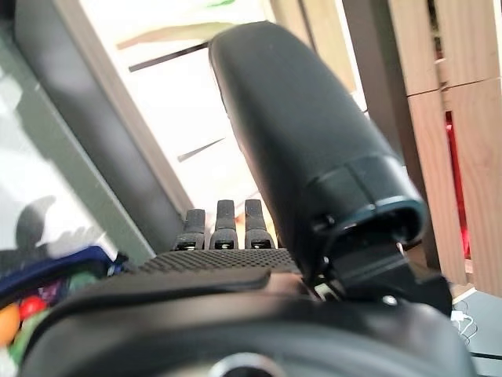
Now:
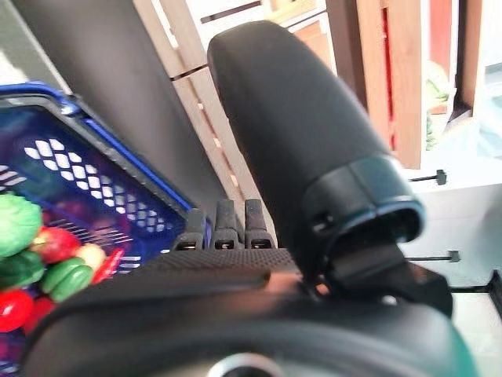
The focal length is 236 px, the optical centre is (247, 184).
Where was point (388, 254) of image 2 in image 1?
on the gripper
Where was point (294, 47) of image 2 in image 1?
on the gripper
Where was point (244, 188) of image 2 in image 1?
hidden
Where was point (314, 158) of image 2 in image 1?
on the gripper
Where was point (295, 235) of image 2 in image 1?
on the gripper
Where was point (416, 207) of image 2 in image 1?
on the gripper
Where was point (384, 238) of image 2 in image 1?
on the gripper
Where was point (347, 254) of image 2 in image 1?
on the gripper
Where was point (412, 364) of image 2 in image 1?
on the gripper
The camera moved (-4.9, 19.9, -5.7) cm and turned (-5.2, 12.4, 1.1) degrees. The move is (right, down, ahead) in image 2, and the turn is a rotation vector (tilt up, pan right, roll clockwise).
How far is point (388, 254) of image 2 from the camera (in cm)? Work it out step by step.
In image 1: it moves with the camera, so can't triangulate
Estimated depth ≈ 5.8 cm
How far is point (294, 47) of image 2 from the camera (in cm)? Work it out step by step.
In image 1: it moves with the camera, so can't triangulate
Estimated depth ≈ 7.5 cm
